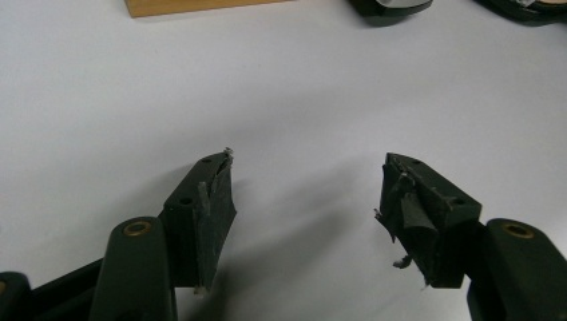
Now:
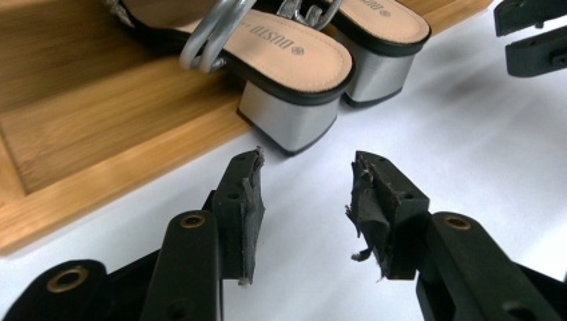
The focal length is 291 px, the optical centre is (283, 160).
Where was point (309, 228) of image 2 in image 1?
[420, 84]
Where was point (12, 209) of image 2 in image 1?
out of view
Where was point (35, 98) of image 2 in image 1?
out of view
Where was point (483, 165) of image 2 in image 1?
out of view
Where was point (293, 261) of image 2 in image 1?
[406, 105]
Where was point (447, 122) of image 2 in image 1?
[546, 43]
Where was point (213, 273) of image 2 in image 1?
on the gripper
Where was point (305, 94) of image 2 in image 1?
out of view
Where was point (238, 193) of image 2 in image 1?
on the gripper
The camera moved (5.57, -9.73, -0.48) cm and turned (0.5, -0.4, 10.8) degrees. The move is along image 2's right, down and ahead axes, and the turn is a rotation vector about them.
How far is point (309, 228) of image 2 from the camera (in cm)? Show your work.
Match in image 1: (420, 84)
Lens distortion: small
With the camera's turn undone = (420, 84) rotated by (-0.5, 0.4, -10.8) degrees = (406, 62)
Parallax in y = 62 - 228 = -166 px
Pixels from centre = 62 - 160 = -98 px
Depth = (focal length * move down - pixels from centre * move ahead) / parallax = (291 * (-9.73) - (-98) * (-0.48)) / (-166) = (-2831.43 - 47.04) / (-166) = -2878.47 / (-166) = 17.3 cm
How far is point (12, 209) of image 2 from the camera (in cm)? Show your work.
Match in image 1: out of view, so can't triangulate
Estimated depth: about 14.3 cm
